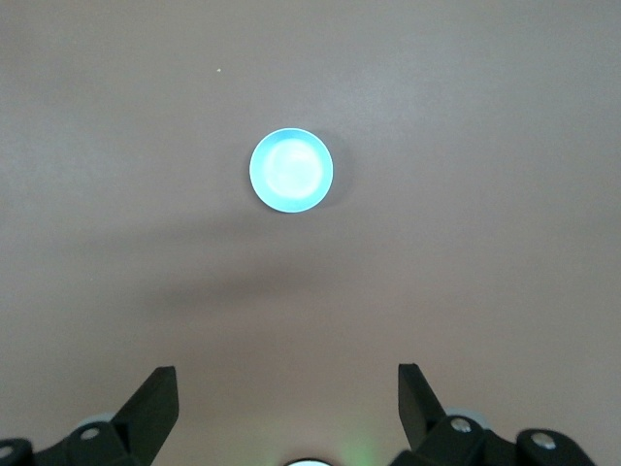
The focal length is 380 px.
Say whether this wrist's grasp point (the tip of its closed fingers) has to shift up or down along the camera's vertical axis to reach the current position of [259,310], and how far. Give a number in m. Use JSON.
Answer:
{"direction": "down", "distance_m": 0.067}

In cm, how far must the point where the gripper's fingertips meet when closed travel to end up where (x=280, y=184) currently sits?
44.3

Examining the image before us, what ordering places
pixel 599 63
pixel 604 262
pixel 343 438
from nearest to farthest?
pixel 599 63, pixel 604 262, pixel 343 438

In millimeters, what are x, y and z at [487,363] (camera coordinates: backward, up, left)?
(-645, -223, -302)

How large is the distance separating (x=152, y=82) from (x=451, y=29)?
1.469 feet

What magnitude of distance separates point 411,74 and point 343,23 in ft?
0.41

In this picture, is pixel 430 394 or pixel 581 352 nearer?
pixel 430 394

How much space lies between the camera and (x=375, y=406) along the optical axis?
0.66 meters

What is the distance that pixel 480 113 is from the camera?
56.3 cm

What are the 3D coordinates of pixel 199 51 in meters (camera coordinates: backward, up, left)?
(-0.552, 0.270, 0.168)

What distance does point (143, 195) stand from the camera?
59.5cm

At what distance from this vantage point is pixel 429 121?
56.7 cm

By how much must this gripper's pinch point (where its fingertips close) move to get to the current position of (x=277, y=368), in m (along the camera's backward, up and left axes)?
(-0.488, -0.173, 0.050)

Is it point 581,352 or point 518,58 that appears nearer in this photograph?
point 518,58

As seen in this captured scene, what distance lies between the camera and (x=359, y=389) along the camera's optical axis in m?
0.66

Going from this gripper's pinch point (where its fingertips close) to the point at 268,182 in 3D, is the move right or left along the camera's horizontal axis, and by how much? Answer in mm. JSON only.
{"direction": "left", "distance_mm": 58}

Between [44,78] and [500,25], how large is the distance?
68.0 cm

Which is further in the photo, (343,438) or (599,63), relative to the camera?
(343,438)

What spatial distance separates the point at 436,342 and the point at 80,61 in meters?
0.72

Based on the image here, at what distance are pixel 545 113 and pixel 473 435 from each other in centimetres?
60.3

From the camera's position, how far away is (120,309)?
63.3 cm

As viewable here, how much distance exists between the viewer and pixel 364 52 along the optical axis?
54.9 cm

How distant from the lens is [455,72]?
552mm

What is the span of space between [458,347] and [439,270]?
0.14m

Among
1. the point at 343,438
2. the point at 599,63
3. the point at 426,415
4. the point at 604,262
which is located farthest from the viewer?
the point at 343,438

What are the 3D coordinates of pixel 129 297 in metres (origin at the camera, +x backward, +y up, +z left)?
(-0.629, -0.106, 0.309)

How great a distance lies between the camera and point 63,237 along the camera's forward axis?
0.61 metres
